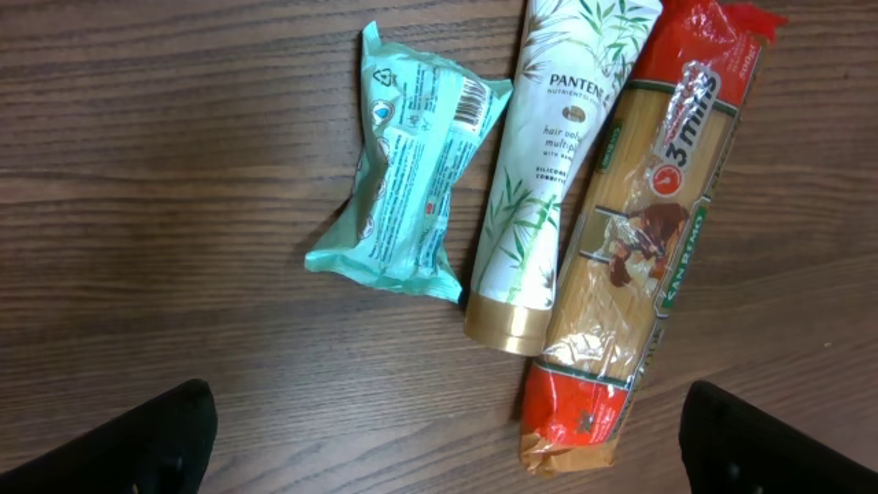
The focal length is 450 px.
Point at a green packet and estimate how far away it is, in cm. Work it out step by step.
Location: (431, 109)
Opposite edges: (379, 287), (438, 57)
Size in pixels = sqrt((438 - 379)**2 + (287 - 57)**2) = 237 px
Real size ~ 12.1 cm
Depth = focal length * real size / size in pixels = 450 * 12.1 / 237 = 23.0 cm
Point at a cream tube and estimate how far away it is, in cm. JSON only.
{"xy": [583, 36], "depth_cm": 23.3}
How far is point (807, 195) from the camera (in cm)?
34.8
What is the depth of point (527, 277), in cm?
23.2
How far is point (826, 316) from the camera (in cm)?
38.9
